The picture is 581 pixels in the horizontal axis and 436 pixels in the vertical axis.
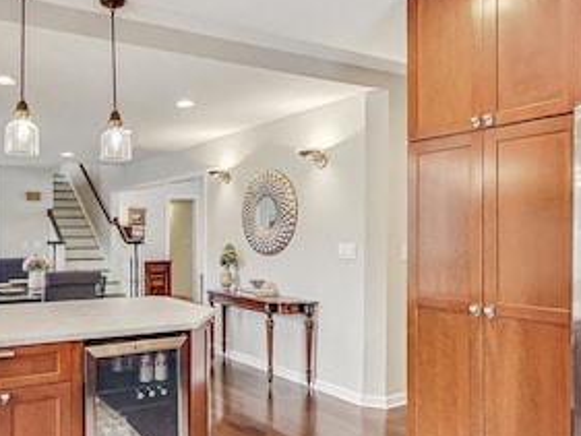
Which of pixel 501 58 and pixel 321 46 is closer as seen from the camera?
pixel 501 58

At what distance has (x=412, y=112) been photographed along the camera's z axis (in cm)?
316

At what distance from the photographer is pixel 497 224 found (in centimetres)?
273

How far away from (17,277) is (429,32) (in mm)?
6093

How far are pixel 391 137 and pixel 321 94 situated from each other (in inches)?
25.9

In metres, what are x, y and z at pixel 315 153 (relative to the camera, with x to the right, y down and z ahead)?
(0.14, -0.54, 4.93)

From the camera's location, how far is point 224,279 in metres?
5.76

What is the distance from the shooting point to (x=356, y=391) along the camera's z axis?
15.0 feet

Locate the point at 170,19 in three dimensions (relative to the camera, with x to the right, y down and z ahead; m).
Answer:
(-0.74, -1.17, 3.23)

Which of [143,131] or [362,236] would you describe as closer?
[362,236]

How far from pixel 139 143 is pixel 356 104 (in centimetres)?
297

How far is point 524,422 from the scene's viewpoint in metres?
2.58

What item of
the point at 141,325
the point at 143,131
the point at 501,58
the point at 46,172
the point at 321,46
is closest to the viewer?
the point at 141,325

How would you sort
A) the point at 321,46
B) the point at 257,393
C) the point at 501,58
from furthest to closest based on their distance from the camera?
the point at 257,393
the point at 321,46
the point at 501,58

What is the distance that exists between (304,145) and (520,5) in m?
2.62

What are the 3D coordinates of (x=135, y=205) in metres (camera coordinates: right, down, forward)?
(-2.85, -0.22, 9.44)

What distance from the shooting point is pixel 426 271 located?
9.86ft

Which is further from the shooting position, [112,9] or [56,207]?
[56,207]

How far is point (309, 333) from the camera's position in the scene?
491 centimetres

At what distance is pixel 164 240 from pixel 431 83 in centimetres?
754

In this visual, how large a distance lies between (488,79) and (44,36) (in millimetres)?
2327

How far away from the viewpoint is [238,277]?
5911 mm

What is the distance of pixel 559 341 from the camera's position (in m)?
2.50
